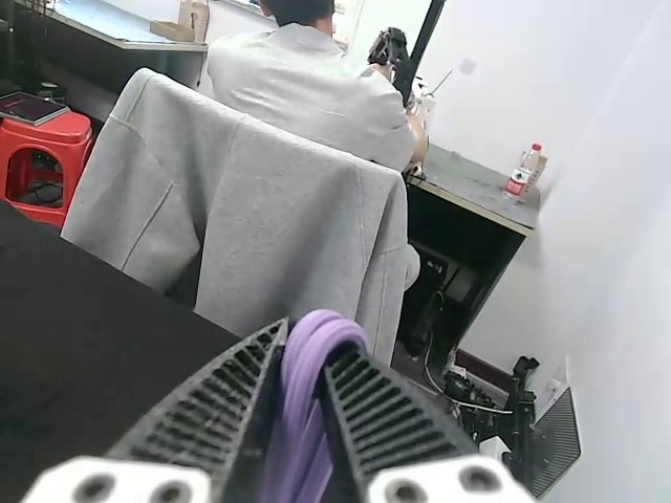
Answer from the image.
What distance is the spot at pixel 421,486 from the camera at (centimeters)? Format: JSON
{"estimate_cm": 7.5}
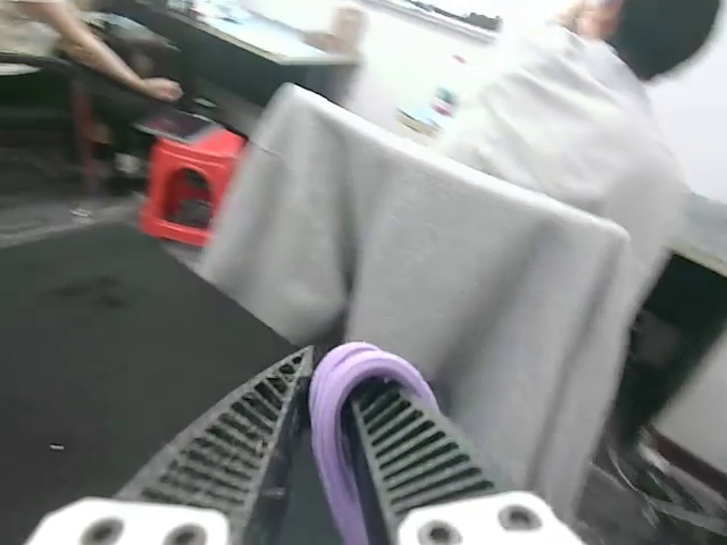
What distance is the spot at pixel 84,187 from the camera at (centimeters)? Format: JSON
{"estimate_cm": 214.4}
